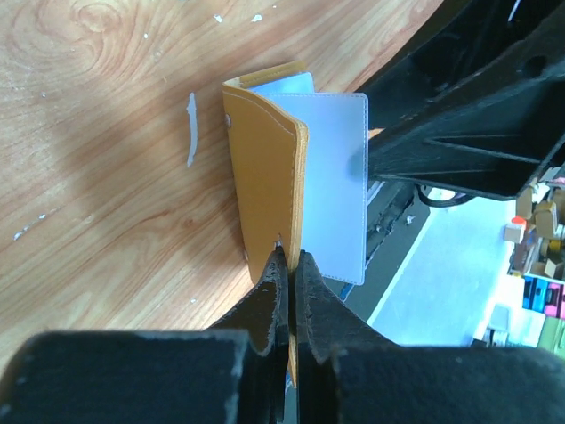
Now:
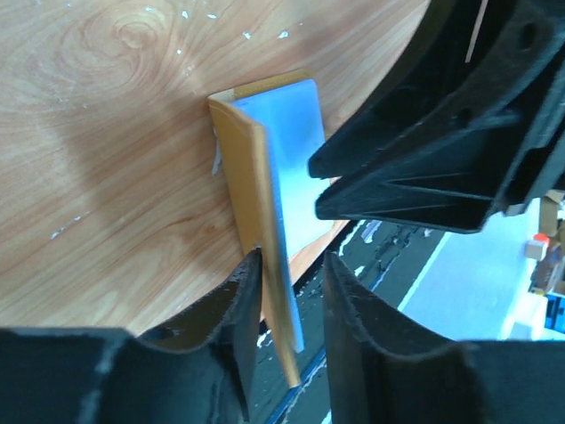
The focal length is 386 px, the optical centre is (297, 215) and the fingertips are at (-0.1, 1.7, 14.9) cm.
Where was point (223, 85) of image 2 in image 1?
[195, 71]
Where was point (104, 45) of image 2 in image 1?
[62, 29]
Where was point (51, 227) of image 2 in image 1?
[13, 227]
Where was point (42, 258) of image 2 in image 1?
[4, 261]
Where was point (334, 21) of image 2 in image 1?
[310, 4]
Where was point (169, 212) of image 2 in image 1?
[143, 207]
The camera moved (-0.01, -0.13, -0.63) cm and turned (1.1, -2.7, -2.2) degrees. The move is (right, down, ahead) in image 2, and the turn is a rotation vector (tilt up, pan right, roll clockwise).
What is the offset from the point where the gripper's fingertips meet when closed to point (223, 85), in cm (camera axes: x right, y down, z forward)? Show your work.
Match in image 1: (195, 71)
Lens distortion: small
Without the rotation = (195, 71) rotated by (-1.1, 2.7, 2.2) degrees = (220, 78)
Shift in y = 78 - 85 = -7 px, too small to triangulate
Estimated depth: about 18.6 cm
Right of the camera = (x - centre x) * depth / focal length = (223 - 297) * 18.6 / 386 = -3.6 cm
Down from the camera = (y - centre y) * depth / focal length = (85 - 215) * 18.6 / 386 = -6.3 cm
Offset = (right, down, depth) - fingertips = (-3.6, -6.3, 18.6) - (-0.1, 1.7, 14.9) = (-3.5, -8.0, 3.7) cm
If I closed now, would that point be between the fingertips? no
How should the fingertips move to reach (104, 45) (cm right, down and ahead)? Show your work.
Match in image 1: (62, 29)
Lens distortion: small, but the point shifts too little to triangulate reliably
Estimated depth: about 14.5 cm
Right of the camera = (x - centre x) * depth / focal length = (104 - 297) * 14.5 / 386 = -7.2 cm
Down from the camera = (y - centre y) * depth / focal length = (45 - 215) * 14.5 / 386 = -6.4 cm
Offset = (right, down, depth) - fingertips = (-7.2, -6.4, 14.5) - (-0.1, 1.7, 14.9) = (-7.1, -8.1, -0.4) cm
If I closed now, would that point be between the fingertips? no
